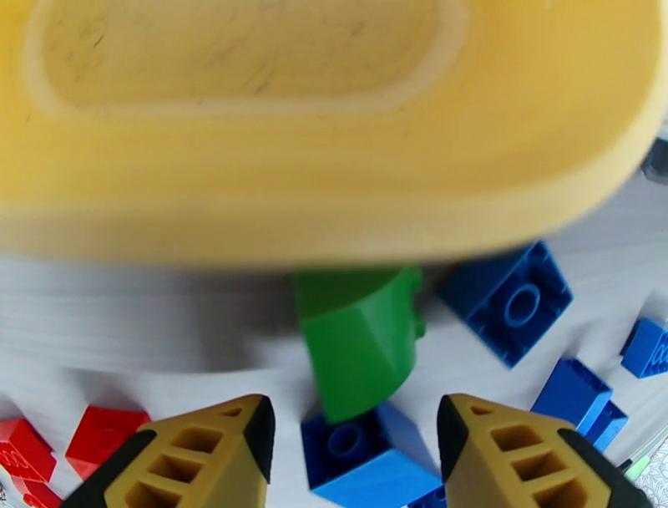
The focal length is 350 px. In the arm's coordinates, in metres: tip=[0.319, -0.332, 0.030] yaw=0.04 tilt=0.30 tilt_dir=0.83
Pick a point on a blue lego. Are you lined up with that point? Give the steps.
Blue lego: at (368, 454)
Spot straight below the gripper: (337, 376)
Gap right in the picture: about 0.004 m
Gap up in the picture: about -0.013 m
Picture right, in the arm's axes = (cos(yaw), sin(yaw)) = (cos(0.04), sin(0.04)) = (0.999, 0.040)
Picture up, in the arm's axes = (-sin(yaw), cos(yaw)) = (-0.040, 0.999)
Move = gap right * picture right + gap up * picture up = 0.004 * (0.999, 0.040) + (-0.013) * (-0.040, 0.999) = (0.005, -0.013) m
Goal = tip + move = (0.319, -0.332) + (0.005, -0.013) = (0.324, -0.345) m
Distance to move = sqrt(0.005^2 + (-0.013)^2) = 0.014 m
Lined up (within 0.02 m)? 0.014 < 0.02, so yes
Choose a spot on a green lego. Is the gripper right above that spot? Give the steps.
Green lego: at (359, 338)
Spot straight below the gripper: (337, 376)
Gap right in the picture: about -0.001 m
Gap up in the picture: about 0.032 m
Picture right, in the arm's axes = (cos(yaw), sin(yaw)) = (cos(0.04), sin(0.04)) = (0.999, 0.040)
Picture up, in the arm's axes = (-sin(yaw), cos(yaw)) = (-0.040, 0.999)
Move = gap right * picture right + gap up * picture up = -0.001 * (0.999, 0.040) + 0.032 * (-0.040, 0.999) = (-0.002, 0.032) m
Goal = tip + move = (0.319, -0.332) + (-0.002, 0.032) = (0.317, -0.300) m
Distance to move = sqrt((-0.002)^2 + 0.032^2) = 0.032 m
Lined up (within 0.02 m)? 0.032 >= 0.02, so no
